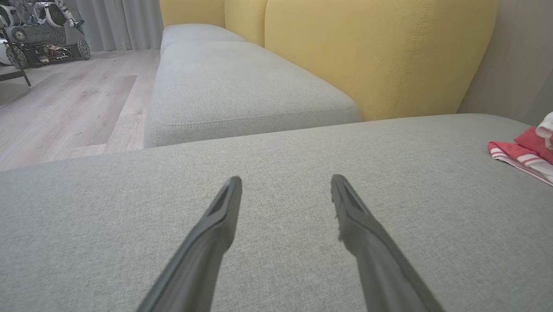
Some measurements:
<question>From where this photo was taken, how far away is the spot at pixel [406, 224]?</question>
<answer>20.7 cm from the camera.</answer>
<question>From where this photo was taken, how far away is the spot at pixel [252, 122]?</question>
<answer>52.8 cm from the camera.</answer>
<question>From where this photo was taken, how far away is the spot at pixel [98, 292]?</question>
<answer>15.5 cm from the camera.</answer>
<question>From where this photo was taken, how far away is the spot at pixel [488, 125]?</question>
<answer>44.5 cm from the camera.</answer>
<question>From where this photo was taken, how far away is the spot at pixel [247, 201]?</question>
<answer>22.9 cm from the camera.</answer>
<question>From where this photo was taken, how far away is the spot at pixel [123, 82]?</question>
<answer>182.2 cm from the camera.</answer>
